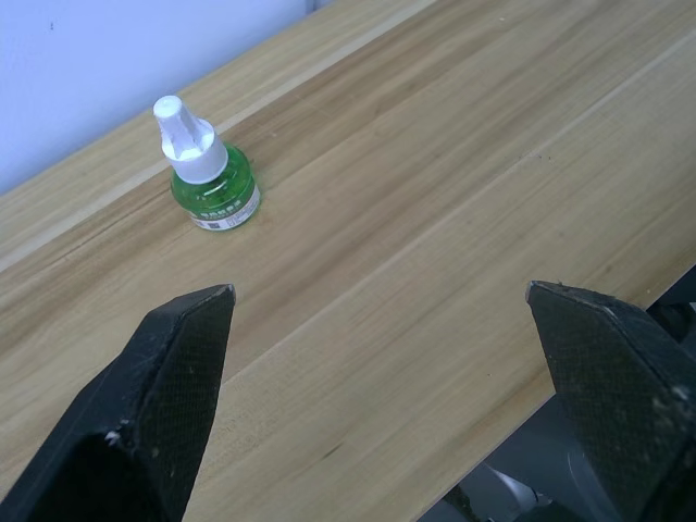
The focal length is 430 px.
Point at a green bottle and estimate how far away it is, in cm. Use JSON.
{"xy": [213, 185], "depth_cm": 21.3}
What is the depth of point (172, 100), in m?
0.184
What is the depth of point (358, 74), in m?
0.291
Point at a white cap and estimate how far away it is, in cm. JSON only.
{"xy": [191, 146], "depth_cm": 20.0}
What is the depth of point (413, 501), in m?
0.180
